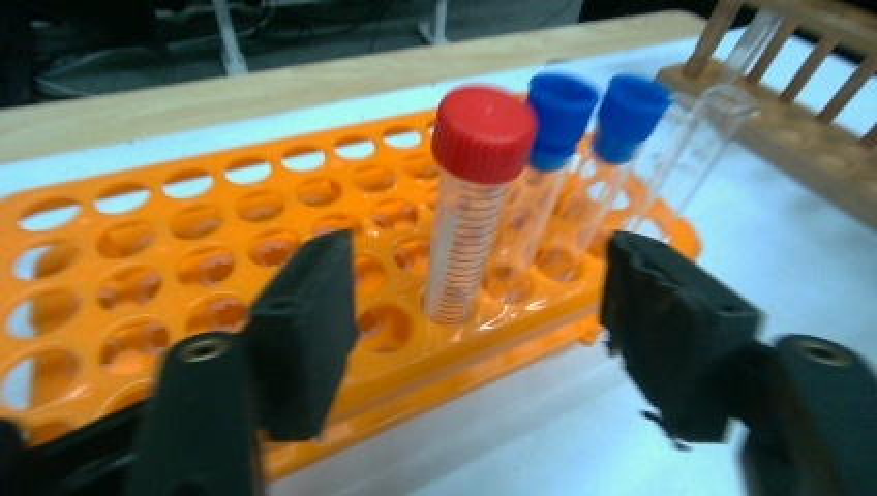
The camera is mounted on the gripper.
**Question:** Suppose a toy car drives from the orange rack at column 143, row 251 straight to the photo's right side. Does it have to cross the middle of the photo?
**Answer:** yes

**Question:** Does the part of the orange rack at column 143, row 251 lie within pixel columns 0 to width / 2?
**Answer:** yes

